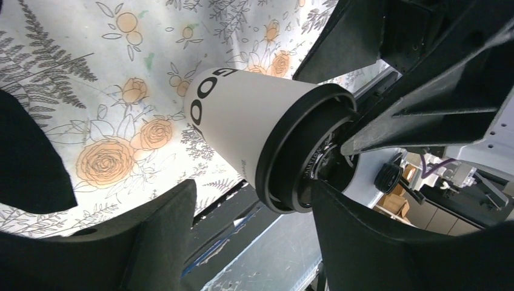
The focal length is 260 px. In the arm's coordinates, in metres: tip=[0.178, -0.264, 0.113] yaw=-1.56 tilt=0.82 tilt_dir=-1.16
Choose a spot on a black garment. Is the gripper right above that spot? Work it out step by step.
Black garment: pixel (36, 189)
Where the gripper would land: (254, 181)
Error right in the picture ~ -0.092 m
Error up in the picture ~ -0.003 m
Picture right, in the arm's axes = (cos(yaw), sin(yaw)) = (cos(-1.56), sin(-1.56)) = (0.011, -1.000)
Picture up, in the arm's axes = (-sin(yaw), cos(yaw)) = (1.000, 0.011)
Move = error right * picture right + error up * picture up = -0.092 * (0.011, -1.000) + (-0.003) * (1.000, 0.011) = (-0.004, 0.092) m
New position = tip + move = (0.178, -0.264) + (-0.004, 0.092) = (0.174, -0.172) m
Distance to move = sqrt((-0.004)**2 + 0.092**2) = 0.092 m
Lined up (within 0.02 m)? 0.092 >= 0.02, so no
